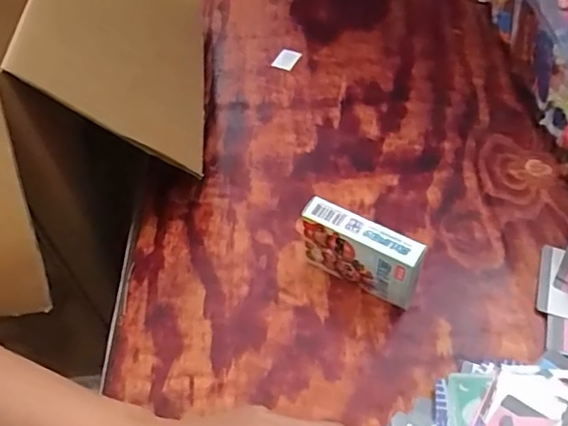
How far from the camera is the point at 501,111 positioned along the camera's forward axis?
0.570 meters

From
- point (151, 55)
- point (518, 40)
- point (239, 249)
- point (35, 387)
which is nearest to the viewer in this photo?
point (35, 387)

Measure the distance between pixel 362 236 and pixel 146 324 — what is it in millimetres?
183

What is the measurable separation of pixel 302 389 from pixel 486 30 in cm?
46.6

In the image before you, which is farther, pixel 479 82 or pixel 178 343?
pixel 479 82

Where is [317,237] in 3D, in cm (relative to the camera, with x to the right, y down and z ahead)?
(2.6, 1.9, 43.2)

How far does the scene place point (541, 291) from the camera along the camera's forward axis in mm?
438

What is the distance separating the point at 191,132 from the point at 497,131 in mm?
298

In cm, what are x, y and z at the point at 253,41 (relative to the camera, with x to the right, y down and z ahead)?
(-3.6, -20.4, 67.2)

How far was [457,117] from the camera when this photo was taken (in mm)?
573

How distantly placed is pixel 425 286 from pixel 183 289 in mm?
195

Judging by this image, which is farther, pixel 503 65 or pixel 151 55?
pixel 503 65

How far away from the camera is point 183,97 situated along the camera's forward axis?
1.761 ft

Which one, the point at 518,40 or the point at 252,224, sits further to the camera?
the point at 518,40

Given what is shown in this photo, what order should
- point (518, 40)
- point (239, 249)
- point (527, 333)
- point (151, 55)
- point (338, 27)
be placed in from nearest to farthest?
1. point (527, 333)
2. point (239, 249)
3. point (151, 55)
4. point (518, 40)
5. point (338, 27)

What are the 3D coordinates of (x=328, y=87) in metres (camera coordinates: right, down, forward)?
(0.048, -0.135, 0.611)

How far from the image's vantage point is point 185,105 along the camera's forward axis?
1.737 ft

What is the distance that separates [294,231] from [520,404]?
221mm

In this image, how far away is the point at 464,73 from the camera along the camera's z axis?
60.8 cm

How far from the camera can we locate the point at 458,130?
560 mm

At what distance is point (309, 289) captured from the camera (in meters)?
0.456

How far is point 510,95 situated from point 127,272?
414 millimetres

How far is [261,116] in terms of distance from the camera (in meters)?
0.593
